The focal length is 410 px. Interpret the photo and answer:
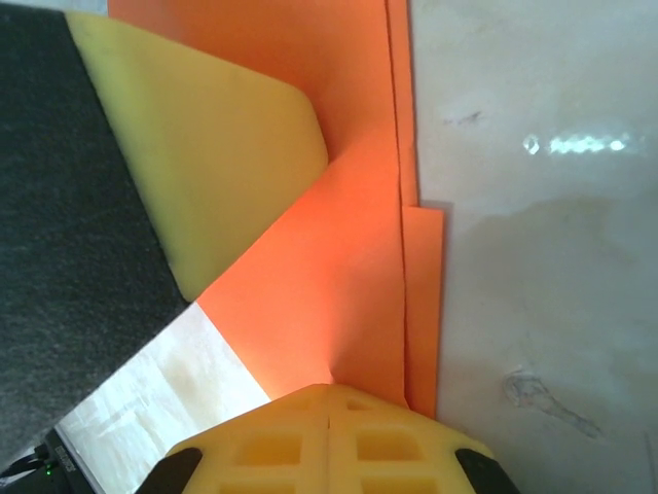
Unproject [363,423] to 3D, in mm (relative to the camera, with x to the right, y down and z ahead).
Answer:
(6, 30, 71)

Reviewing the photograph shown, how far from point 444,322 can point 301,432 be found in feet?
0.102

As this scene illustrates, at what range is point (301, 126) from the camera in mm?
71

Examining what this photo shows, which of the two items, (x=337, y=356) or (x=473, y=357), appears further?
(x=337, y=356)

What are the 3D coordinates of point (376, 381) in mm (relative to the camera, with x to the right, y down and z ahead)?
(10, 27, 83)

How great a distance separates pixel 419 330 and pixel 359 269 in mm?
17

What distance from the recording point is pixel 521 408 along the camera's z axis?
0.212 ft

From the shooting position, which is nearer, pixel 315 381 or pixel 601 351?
pixel 601 351

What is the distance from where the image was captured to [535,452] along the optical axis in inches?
2.55

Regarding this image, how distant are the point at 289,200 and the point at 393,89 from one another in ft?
0.081

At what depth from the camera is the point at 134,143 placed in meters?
0.046

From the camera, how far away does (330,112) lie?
75 mm

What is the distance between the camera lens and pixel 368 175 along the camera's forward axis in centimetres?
7.4

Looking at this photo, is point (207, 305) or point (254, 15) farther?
point (207, 305)

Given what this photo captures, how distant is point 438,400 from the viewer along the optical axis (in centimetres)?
7.5

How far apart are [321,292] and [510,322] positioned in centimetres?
4.0

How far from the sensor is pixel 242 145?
0.193 ft

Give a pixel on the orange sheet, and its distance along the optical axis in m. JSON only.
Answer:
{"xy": [350, 278], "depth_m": 0.083}
